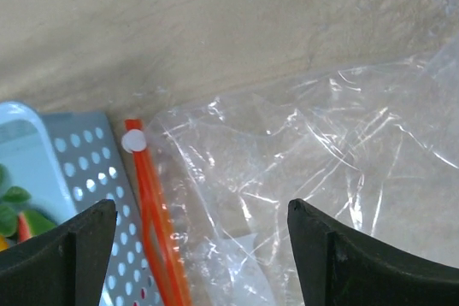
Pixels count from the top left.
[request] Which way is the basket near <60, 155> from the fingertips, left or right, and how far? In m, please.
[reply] left 0.076
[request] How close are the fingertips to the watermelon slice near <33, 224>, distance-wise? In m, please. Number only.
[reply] 0.188
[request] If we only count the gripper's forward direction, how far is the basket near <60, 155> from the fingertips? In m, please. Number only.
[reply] 0.038
